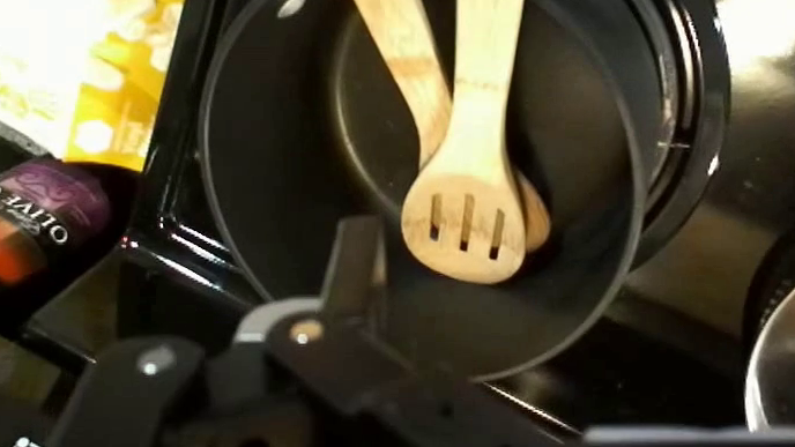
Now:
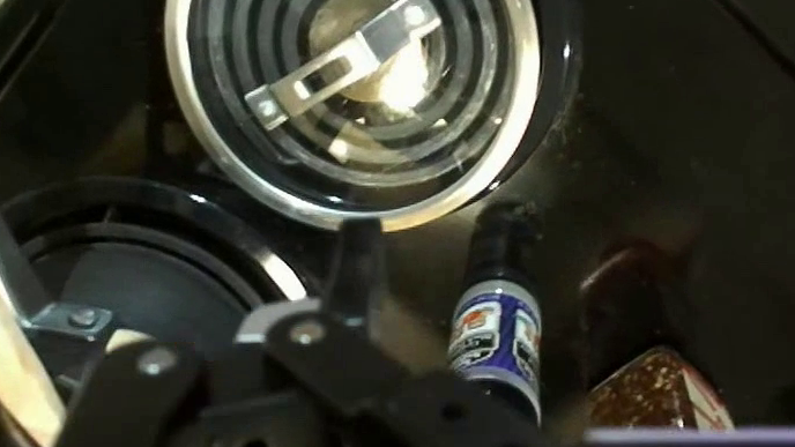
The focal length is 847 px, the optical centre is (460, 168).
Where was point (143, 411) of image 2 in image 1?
on the gripper
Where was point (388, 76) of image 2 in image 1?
out of view
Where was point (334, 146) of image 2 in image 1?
out of view
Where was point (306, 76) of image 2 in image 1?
out of view
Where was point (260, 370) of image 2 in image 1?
on the gripper
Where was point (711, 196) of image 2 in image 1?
out of view
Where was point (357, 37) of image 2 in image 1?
out of view
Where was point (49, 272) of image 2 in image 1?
out of view
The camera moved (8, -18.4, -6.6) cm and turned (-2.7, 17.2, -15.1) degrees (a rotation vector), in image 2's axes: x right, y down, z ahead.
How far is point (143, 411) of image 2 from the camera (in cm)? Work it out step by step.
Match in image 1: it moves with the camera, so can't triangulate
Depth by eye ≈ 9.8 cm
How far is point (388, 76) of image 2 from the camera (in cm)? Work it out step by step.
Match in image 1: out of view, so can't triangulate
Depth by eye ≈ 39.3 cm
